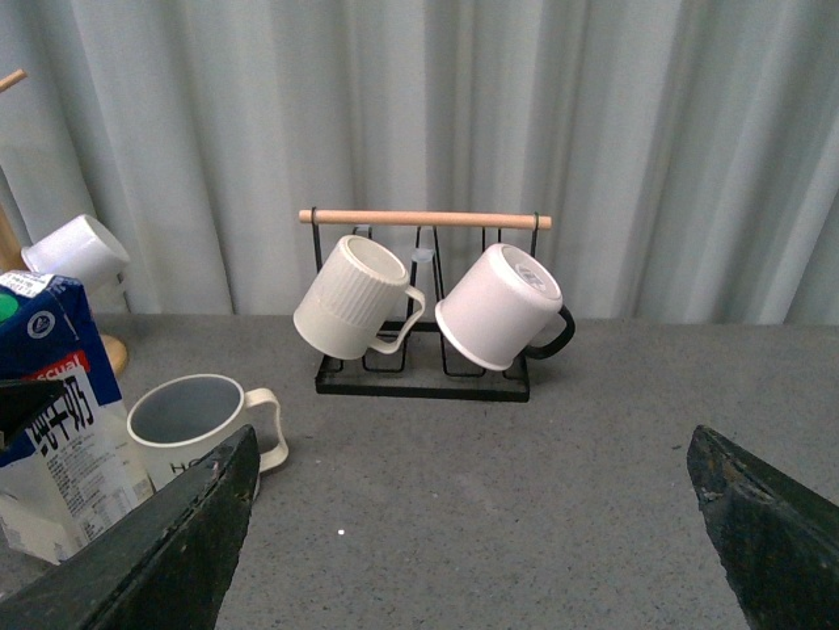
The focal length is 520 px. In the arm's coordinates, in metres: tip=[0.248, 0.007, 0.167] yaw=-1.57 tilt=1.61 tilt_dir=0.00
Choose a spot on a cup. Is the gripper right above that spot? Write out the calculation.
Cup: pixel (359, 285)
Going straight down, the gripper lands: below the picture
Gap right in the picture ≈ -0.067 m
Gap up in the picture ≈ 0.352 m
Picture right, in the arm's axes = (cos(yaw), sin(yaw)) = (cos(-1.57), sin(-1.57)) = (0.001, -1.000)
Picture up, in the arm's axes = (-sin(yaw), cos(yaw)) = (1.000, 0.001)
Move = gap right · picture right + gap up · picture up = -0.067 · (0.001, -1.000) + 0.352 · (1.000, 0.001) = (0.352, 0.067) m
Target = tip + move = (0.248, 0.007) + (0.352, 0.067) = (0.600, 0.074) m
Length of the move = √(0.352² + 0.067²) = 0.358 m
Lined up (within 0.02 m)? 0.358 ≥ 0.02, so no
